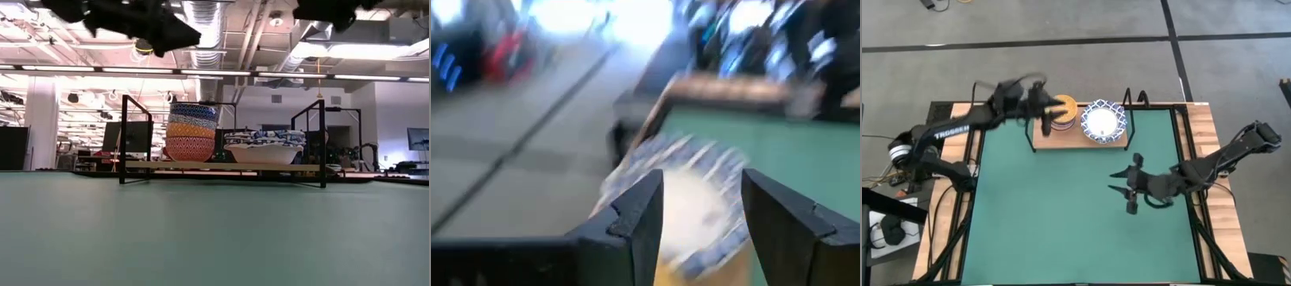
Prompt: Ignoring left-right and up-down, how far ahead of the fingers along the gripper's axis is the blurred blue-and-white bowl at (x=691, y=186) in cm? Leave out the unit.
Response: 22.4

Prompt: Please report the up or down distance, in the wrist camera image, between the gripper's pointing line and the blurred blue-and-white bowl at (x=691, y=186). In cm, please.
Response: down 13.6

